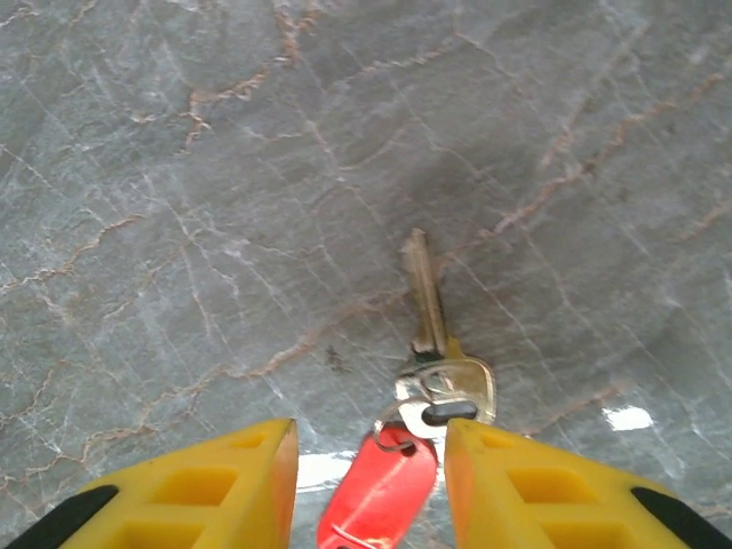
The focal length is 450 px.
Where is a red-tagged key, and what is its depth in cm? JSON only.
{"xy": [382, 492], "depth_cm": 12.1}
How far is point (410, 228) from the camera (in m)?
0.110
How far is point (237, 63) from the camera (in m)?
0.112
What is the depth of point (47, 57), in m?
0.122
